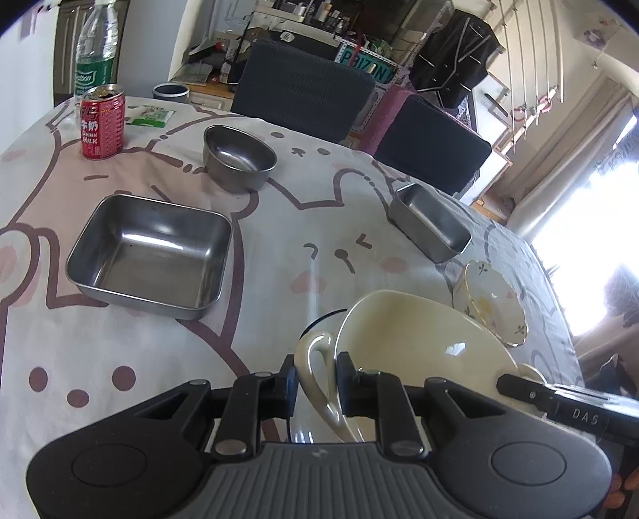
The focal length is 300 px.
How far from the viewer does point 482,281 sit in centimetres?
45.2

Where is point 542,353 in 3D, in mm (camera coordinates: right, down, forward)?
(446, 123, 462)

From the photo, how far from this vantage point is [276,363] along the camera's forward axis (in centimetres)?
26.0

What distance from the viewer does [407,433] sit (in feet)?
0.213

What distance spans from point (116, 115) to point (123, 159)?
0.067 meters

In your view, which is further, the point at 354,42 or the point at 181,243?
the point at 354,42

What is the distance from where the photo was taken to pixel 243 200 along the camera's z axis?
1.177 ft

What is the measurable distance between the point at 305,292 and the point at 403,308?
0.130 metres

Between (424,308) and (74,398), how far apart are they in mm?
290

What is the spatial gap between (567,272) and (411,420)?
317.7 centimetres

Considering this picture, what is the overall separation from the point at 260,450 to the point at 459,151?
1.194 m

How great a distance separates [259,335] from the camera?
0.269 metres

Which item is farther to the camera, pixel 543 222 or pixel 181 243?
pixel 543 222

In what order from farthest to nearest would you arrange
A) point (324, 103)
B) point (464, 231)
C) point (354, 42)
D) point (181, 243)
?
1. point (354, 42)
2. point (324, 103)
3. point (464, 231)
4. point (181, 243)

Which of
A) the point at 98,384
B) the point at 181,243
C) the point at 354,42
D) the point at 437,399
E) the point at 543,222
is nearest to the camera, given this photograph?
the point at 437,399

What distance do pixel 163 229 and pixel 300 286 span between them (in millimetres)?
157

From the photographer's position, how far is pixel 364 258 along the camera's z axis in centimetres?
38.7

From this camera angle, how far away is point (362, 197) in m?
0.471

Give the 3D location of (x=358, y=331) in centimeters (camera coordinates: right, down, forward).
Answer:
(2.5, 2.5, 18.5)

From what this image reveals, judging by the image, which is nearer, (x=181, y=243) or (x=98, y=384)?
(x=98, y=384)

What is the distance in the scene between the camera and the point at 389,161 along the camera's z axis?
3.465 ft

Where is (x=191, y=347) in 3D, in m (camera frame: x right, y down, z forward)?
(-0.108, 0.047, 0.237)

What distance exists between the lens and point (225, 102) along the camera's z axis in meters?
1.666
